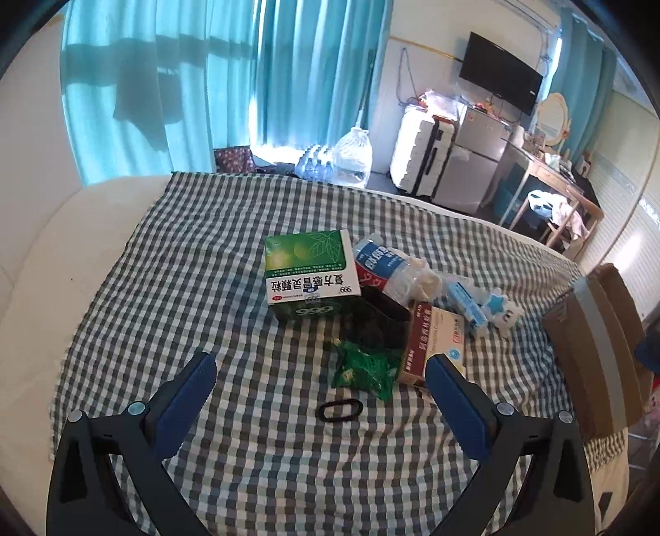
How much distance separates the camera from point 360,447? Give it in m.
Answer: Depth: 0.219 m.
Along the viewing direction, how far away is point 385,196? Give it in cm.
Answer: Point 385,196 sits about 44.6 cm away.
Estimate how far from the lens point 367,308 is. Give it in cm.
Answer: Close to 27.8 cm.
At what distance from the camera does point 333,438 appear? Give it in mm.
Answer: Somewhere near 223 mm.
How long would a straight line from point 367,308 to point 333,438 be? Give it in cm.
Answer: The distance is about 14.6 cm.
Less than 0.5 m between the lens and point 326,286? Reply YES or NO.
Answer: YES
